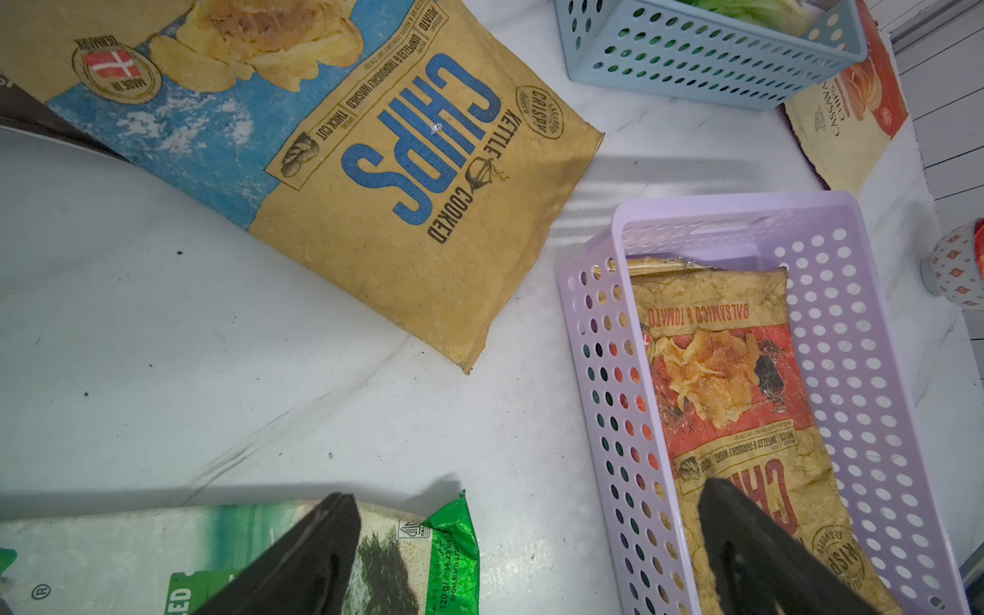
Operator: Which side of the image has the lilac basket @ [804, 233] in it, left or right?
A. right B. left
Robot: A
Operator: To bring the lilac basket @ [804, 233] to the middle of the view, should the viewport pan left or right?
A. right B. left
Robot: A
